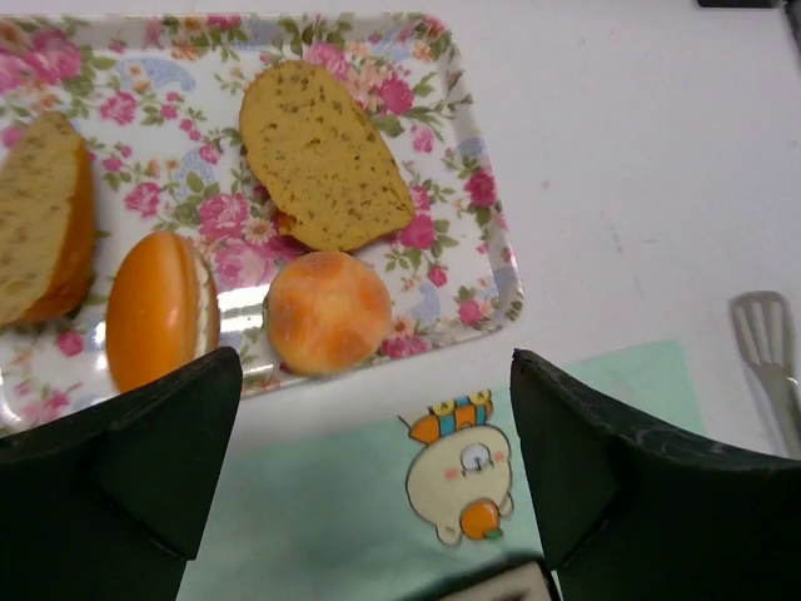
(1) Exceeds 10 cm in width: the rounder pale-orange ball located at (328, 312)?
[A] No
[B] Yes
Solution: A
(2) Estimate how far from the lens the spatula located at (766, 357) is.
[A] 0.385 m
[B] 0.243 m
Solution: A
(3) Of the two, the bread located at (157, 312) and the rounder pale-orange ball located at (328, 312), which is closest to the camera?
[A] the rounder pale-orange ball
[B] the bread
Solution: B
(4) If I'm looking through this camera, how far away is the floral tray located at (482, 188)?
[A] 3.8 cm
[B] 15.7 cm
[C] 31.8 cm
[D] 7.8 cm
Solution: C
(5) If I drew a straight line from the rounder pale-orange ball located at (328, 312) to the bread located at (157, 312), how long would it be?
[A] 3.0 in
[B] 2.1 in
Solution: A
